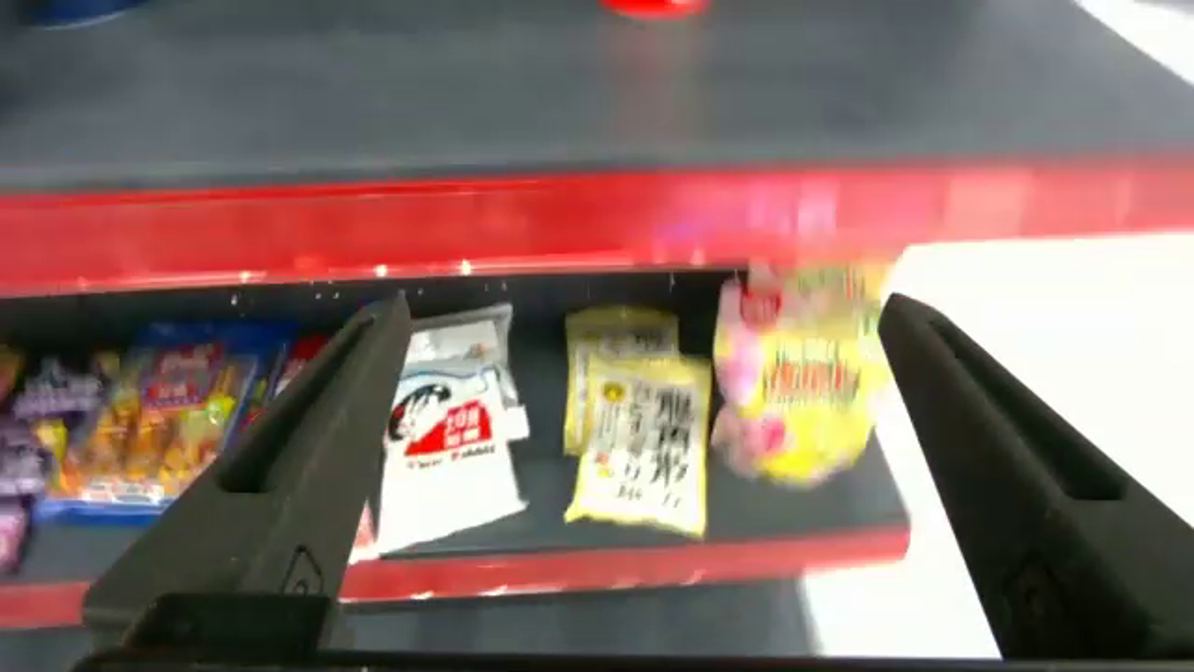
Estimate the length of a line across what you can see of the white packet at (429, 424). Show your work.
Real span ≈ 17.6 cm
Opposite edges: (418, 364), (451, 533)
Apparent span = √((451 − 418)² + (533 − 364)²) = 172 px
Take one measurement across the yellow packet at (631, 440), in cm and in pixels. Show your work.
Real span ≈ 11.9 cm
Opposite edges: (590, 435), (706, 449)
Apparent span = √((706 − 590)² + (449 − 435)²) = 117 px
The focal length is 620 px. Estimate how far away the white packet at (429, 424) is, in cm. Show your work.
Distance from the camera = focal length × real span ÷ apparent span = 620 × 17.6 ÷ 172 = 63.4 cm
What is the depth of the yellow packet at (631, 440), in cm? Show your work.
Distance from the camera = focal length × real span ÷ apparent span = 620 × 11.9 ÷ 117 = 63.1 cm
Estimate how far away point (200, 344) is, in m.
0.687
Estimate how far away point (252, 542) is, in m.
0.070
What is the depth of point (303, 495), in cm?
8.0
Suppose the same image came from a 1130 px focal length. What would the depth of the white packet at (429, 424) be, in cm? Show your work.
Distance from the camera = focal length × real span ÷ apparent span = 1130 × 17.6 ÷ 172 = 115.6 cm
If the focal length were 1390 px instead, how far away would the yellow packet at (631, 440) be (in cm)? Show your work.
Distance from the camera = focal length × real span ÷ apparent span = 1390 × 11.9 ÷ 117 = 141.4 cm
